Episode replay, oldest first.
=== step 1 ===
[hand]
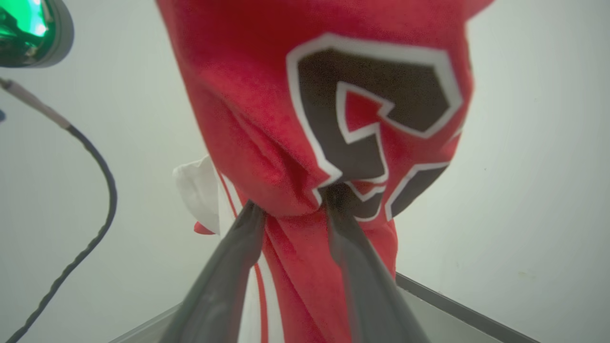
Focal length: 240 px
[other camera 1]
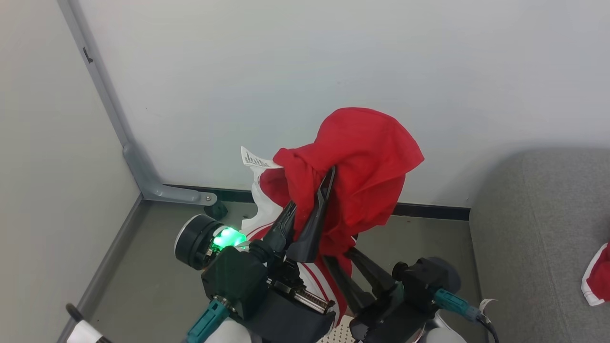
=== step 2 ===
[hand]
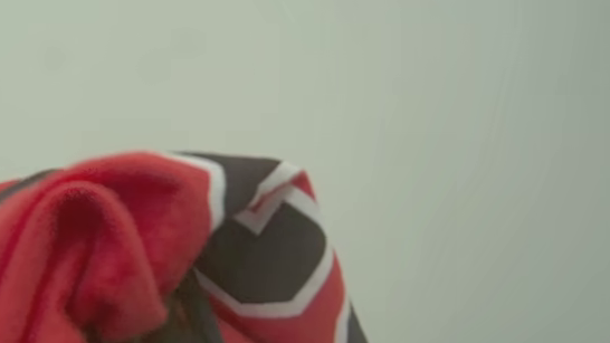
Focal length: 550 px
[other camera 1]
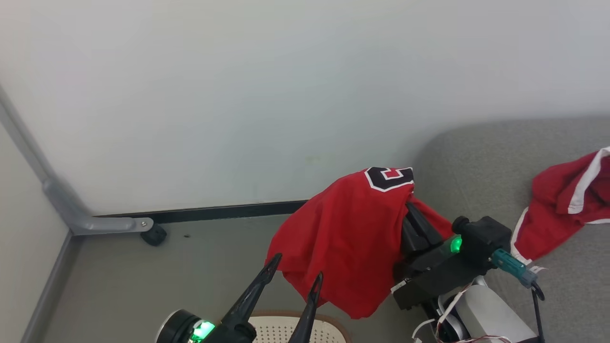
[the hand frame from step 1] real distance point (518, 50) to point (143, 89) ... 0.744 m
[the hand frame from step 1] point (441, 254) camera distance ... 0.614 m
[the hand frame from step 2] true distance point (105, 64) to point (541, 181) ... 0.451 m
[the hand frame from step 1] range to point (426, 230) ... 0.625 m
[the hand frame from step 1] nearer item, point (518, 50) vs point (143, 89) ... point (518, 50)
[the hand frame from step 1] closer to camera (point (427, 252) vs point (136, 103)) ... point (136, 103)
